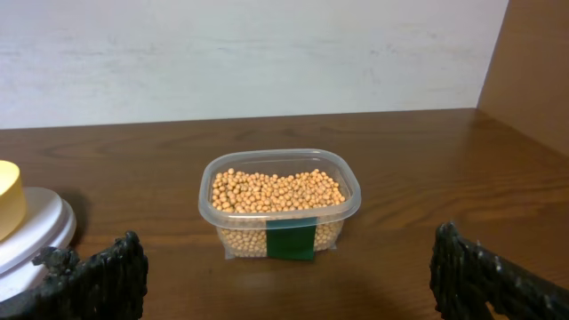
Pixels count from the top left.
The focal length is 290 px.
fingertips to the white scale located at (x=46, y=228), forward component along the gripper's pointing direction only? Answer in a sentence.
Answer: To be level with the white scale located at (x=46, y=228), the gripper must still advance 158 mm.
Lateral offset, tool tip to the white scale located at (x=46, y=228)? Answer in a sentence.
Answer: I need to move sideways to line up with the white scale located at (x=46, y=228), and the move is 237 mm left.
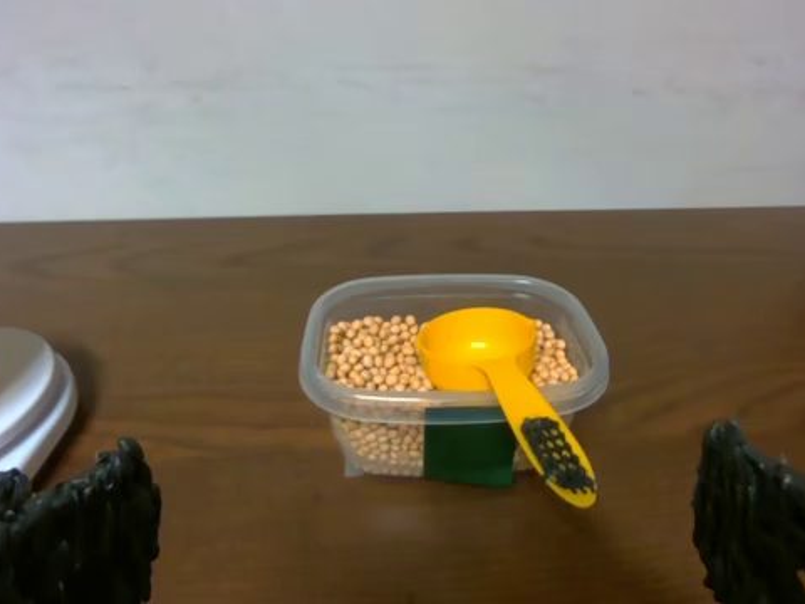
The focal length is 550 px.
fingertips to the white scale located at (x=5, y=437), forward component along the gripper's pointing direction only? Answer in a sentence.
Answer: To be level with the white scale located at (x=5, y=437), the gripper must still advance 156 mm.
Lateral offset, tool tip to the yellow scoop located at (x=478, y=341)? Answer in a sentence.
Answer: I need to move sideways to line up with the yellow scoop located at (x=478, y=341), and the move is 37 mm right.
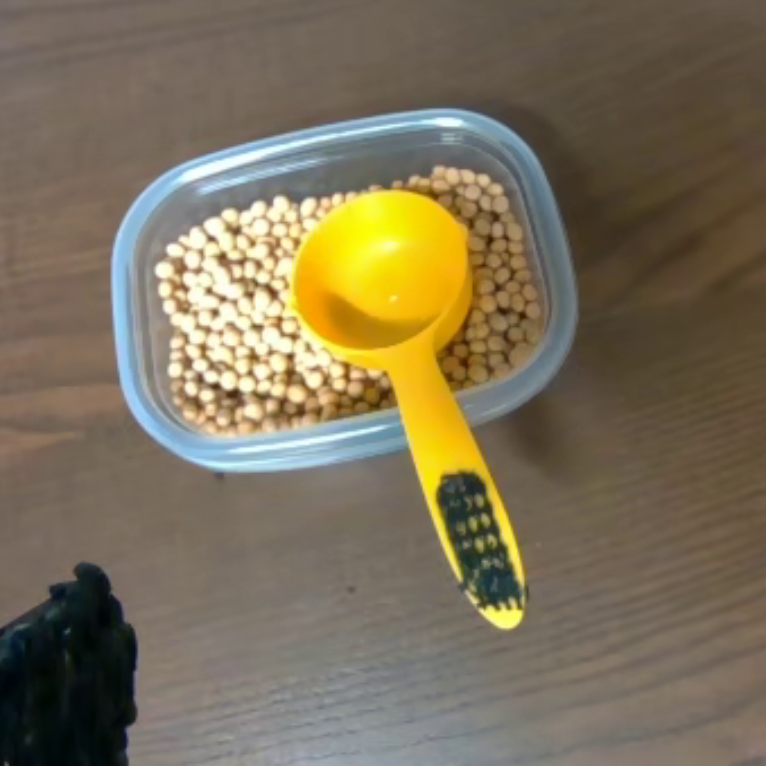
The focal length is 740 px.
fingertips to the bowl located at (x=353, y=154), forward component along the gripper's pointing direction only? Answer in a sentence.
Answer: To be level with the bowl located at (x=353, y=154), the gripper must still advance 214 mm.
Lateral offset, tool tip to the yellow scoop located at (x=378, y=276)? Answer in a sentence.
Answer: I need to move sideways to line up with the yellow scoop located at (x=378, y=276), and the move is 35 mm left.
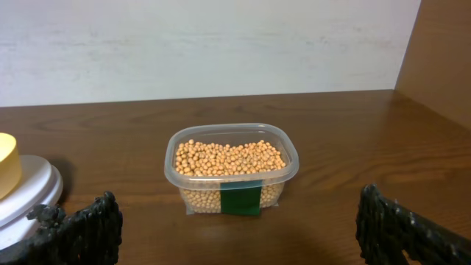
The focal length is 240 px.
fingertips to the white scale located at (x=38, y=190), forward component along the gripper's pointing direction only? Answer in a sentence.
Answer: To be level with the white scale located at (x=38, y=190), the gripper must still advance 155 mm.
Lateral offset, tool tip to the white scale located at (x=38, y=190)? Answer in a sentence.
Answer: I need to move sideways to line up with the white scale located at (x=38, y=190), and the move is 235 mm left.
